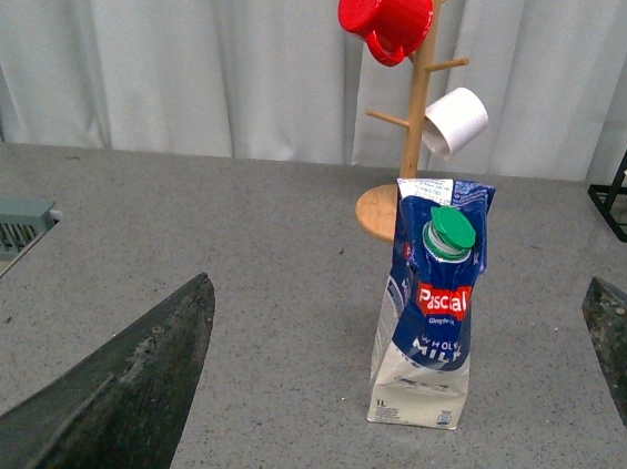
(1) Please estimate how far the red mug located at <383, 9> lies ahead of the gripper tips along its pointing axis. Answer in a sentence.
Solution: Depth-wise, along the approach, the red mug located at <383, 9> lies in front of the fingers by 0.367 m.
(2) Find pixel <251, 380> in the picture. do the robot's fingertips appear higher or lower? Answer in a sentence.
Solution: In the picture, the robot's fingertips appear higher than pixel <251, 380>.
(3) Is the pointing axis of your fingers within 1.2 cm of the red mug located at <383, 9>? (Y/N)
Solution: N
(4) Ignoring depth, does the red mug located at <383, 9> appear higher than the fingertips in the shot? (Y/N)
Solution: Y.
